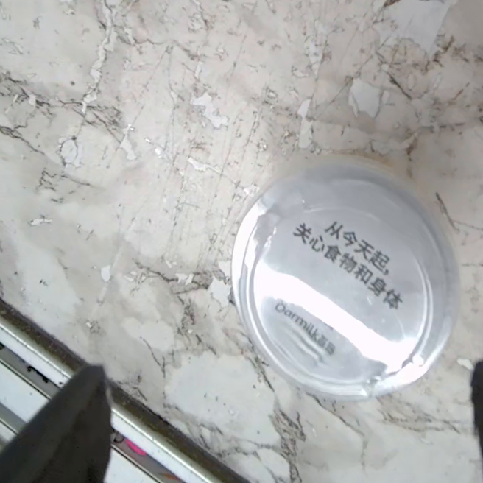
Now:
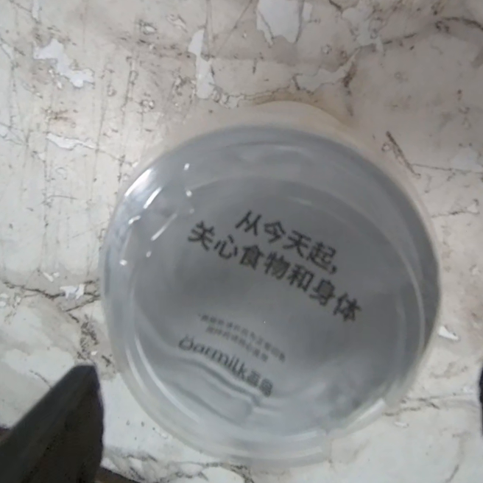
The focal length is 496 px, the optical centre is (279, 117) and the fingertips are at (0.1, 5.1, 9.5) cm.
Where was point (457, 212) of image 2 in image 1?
out of view
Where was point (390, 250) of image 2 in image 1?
[428, 270]
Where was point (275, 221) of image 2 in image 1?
[351, 231]
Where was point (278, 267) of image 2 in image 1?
[349, 264]
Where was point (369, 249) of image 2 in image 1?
[413, 263]
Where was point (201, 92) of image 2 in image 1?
[302, 143]
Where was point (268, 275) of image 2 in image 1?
[342, 268]
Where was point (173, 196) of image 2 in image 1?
[287, 203]
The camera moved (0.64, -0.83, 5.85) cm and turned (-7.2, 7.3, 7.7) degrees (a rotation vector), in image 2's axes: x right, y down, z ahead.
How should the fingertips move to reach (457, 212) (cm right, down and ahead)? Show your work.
Match in image 1: out of view, so can't triangulate
Depth: about 15.8 cm
Right of the camera: about 5.7 cm
Down from the camera: about 2.8 cm
From the fingertips = (right, down, depth) - fingertips = (5.7, 2.8, 15.8) - (0.1, 5.1, 9.5) = (5.6, -2.3, 6.3) cm
Is that point where the fingertips would close? no
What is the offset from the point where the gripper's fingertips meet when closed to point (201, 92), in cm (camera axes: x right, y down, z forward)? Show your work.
Match in image 1: (302, 143)
Lens distortion: small
With the camera's turn undone = (302, 143) rotated by (7.2, -7.3, -7.7) degrees = (238, 82)
Disparity in x = 238 - 201 = 37 px
Pixels from centre = 238 - 279 = -41 px
Depth = (focal length * move right - pixels from centre * move ahead) / disparity = (496 * 0.64 - (-41) * 5.85) / 37 = (317.44 - (-239.85)) / 37 = 557.29 / 37 = 15.1 cm
Right of the camera = (x - centre x) * depth / focal length = (201 - 279) * 15.1 / 496 = -2.4 cm
Down from the camera = (y - centre y) * depth / focal length = (92 - 117) * 15.1 / 496 = -0.8 cm
From the fingertips = (right, down, depth) - fingertips = (-2.4, -0.8, 15.1) - (0.1, 5.1, 9.5) = (-2.5, -5.9, 5.6) cm
Is that point where the fingertips would close? no
